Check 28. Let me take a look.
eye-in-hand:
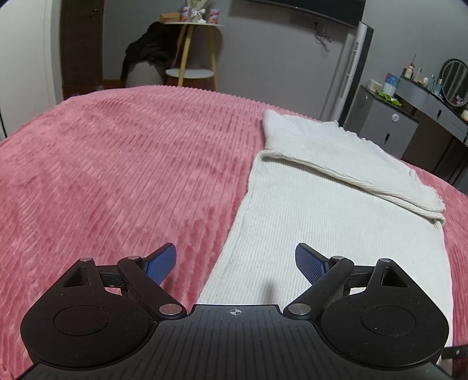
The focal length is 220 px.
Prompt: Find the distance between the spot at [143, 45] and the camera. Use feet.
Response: 4.3 feet

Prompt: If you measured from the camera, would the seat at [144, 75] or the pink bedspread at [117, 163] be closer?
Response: The pink bedspread

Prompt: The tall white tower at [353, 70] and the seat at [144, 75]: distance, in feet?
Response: 5.0 feet

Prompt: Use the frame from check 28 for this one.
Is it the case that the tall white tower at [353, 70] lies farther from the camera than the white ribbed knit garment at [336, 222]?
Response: Yes

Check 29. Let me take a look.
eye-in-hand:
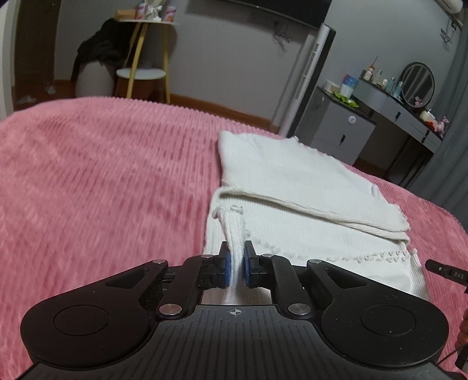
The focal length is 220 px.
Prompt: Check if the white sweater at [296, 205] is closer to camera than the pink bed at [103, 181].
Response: No

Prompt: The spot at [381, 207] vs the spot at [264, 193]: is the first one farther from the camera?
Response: Yes

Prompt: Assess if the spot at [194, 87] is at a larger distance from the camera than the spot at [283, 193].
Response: Yes

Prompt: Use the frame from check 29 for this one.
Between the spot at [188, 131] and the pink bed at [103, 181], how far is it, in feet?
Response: 0.6 feet

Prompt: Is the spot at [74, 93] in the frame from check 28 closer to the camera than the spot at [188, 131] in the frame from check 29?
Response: No

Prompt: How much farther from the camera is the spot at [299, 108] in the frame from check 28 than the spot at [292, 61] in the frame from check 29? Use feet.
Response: 0.8 feet

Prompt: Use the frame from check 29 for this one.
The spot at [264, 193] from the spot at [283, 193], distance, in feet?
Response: 0.1 feet

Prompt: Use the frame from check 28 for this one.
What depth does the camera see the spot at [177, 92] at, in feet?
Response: 1.6 feet

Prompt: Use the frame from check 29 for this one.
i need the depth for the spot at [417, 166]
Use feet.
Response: 4.8 feet

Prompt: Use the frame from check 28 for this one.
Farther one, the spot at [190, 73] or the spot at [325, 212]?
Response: The spot at [190, 73]

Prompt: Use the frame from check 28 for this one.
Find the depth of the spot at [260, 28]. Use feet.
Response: 4.4 feet

